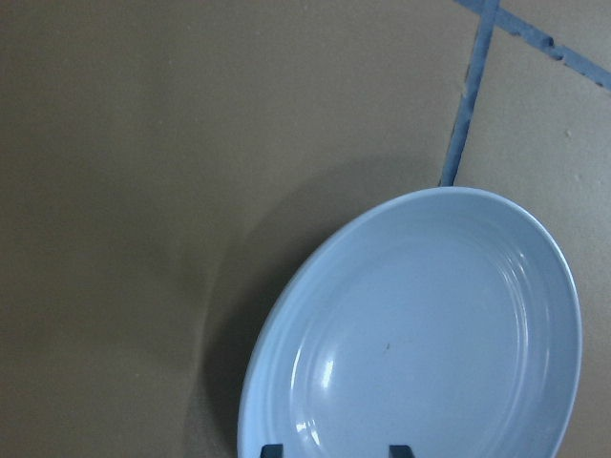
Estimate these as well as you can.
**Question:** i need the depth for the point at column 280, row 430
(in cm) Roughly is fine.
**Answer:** approximately 20 centimeters

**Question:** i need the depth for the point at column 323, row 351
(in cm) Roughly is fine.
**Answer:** approximately 21 centimeters

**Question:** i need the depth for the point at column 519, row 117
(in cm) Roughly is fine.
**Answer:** approximately 25 centimeters

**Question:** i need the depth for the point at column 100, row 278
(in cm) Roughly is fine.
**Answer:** approximately 17 centimeters

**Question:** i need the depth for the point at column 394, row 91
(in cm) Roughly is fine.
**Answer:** approximately 21 centimeters

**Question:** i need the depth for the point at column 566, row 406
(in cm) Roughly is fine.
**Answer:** approximately 26 centimeters

